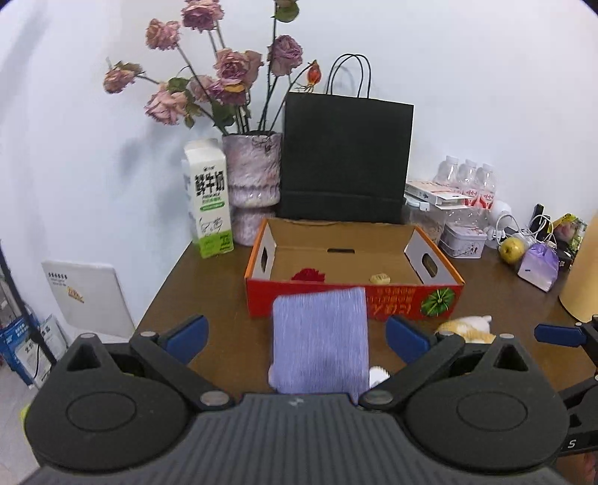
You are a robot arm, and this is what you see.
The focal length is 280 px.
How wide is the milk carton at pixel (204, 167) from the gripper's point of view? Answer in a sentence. It measures about 7.7 centimeters.
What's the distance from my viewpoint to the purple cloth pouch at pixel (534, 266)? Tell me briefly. About 47.0 centimeters.
